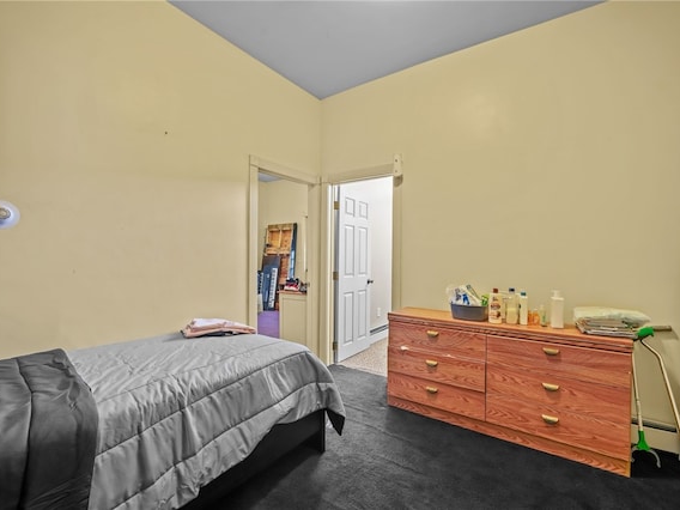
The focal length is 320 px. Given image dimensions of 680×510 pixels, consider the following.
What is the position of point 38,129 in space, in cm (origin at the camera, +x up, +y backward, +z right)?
(68, -180, -164)

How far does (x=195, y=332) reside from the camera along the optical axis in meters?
2.12

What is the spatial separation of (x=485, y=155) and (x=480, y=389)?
5.99 ft

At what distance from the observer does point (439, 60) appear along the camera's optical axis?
9.48 ft

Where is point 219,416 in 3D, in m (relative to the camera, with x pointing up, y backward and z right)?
(-0.72, -1.46, -0.53)

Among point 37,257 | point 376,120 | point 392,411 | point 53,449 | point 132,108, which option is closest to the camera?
point 53,449

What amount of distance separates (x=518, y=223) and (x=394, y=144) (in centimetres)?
136

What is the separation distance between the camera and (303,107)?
11.4ft

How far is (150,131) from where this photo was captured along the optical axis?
2.26 m

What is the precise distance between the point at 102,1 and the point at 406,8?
6.45 ft

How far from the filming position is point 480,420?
226 centimetres

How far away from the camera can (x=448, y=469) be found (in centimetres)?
186

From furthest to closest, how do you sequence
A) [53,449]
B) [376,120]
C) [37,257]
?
[376,120] → [37,257] → [53,449]

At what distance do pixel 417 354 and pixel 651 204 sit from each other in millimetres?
1851

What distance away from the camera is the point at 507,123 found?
2.57 m

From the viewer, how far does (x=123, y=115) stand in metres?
2.12

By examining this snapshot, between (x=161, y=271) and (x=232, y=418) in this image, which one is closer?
(x=232, y=418)

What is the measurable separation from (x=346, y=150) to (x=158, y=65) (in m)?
1.79

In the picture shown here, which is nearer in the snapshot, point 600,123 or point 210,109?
point 600,123

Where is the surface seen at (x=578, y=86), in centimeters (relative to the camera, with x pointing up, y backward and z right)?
(120, -229, 171)

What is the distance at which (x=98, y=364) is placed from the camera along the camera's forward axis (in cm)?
156

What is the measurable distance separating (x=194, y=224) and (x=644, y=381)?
10.9 feet
